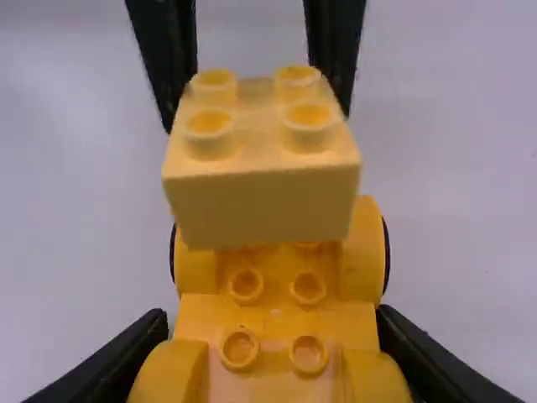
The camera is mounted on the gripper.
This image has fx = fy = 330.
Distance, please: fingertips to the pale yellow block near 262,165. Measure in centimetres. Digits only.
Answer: 5.8
